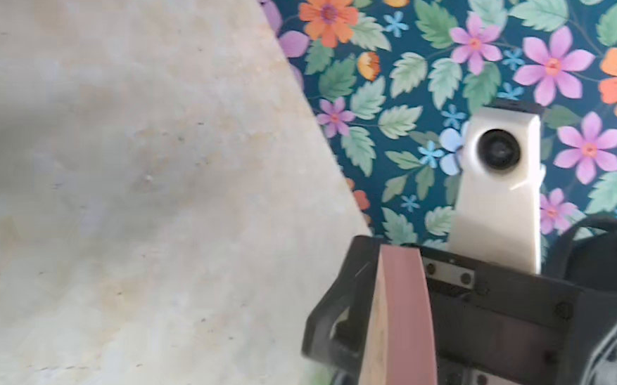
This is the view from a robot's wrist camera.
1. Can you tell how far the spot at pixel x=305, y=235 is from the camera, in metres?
Roughly 0.596 metres
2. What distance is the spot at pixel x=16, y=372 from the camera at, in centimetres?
Roughly 31.7 centimetres
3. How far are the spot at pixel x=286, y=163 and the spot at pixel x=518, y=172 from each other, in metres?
Roughly 0.433 metres
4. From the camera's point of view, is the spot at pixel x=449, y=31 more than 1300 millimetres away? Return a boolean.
False
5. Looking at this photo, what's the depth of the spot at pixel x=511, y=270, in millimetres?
Roughly 203 millimetres
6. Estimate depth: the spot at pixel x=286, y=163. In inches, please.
Roughly 24.0 inches
